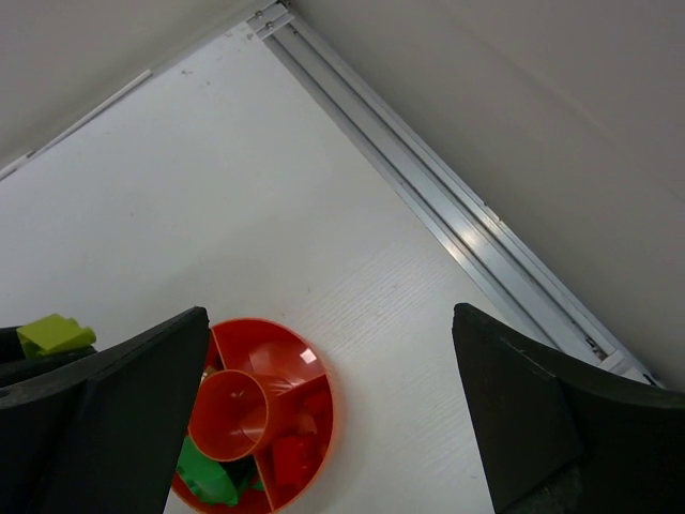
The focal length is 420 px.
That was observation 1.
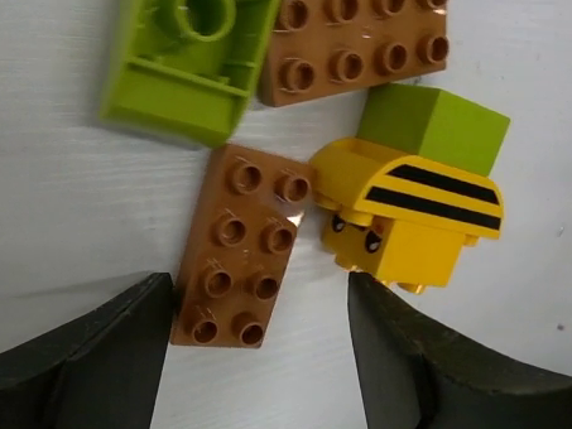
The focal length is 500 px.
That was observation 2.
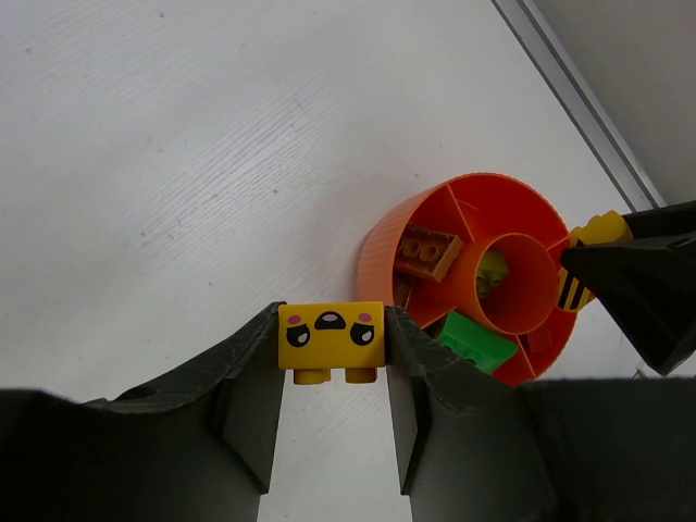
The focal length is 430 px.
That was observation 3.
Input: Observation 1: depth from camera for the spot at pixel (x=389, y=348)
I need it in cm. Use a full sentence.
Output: From the lens, the spot at pixel (x=389, y=348) is about 41.4 centimeters away.
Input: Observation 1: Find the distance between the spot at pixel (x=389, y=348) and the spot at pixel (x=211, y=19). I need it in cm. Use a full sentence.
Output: The real-world distance between the spot at pixel (x=389, y=348) and the spot at pixel (x=211, y=19) is approximately 51.9 centimeters.
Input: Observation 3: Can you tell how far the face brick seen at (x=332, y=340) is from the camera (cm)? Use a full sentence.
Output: The face brick seen at (x=332, y=340) sits 12.6 centimeters from the camera.
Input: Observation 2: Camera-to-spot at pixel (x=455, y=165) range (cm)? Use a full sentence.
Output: Measured from the camera, the spot at pixel (x=455, y=165) is 14.8 centimeters away.
